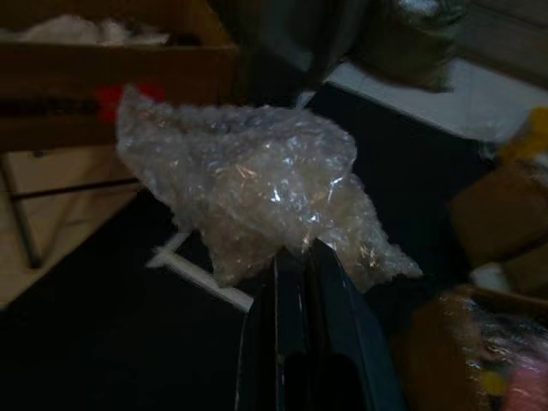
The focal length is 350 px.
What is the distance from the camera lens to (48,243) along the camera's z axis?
0.90 m

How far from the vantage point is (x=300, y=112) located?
16.3 cm

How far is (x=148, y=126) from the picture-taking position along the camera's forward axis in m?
0.14

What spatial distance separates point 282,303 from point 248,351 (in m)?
0.01

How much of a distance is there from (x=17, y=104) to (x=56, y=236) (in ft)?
1.67

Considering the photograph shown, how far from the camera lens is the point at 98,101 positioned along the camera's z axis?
541 millimetres

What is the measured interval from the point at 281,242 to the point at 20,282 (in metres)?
0.95

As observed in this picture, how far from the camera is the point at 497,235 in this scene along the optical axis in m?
0.94

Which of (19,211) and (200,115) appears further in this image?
(19,211)

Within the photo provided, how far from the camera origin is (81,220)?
3.133 ft

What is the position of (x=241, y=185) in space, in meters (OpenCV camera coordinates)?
(-0.011, -0.005, 0.119)

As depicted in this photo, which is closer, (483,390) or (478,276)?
(483,390)

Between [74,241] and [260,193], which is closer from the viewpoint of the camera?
[260,193]

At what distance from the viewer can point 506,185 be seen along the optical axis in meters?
0.98

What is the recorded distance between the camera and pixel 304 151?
133 millimetres

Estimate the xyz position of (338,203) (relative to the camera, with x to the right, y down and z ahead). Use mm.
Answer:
(23, 1, 125)

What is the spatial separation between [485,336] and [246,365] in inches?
23.53

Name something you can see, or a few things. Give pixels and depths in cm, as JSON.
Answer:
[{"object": "bag", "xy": [249, 183], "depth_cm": 11.9}]
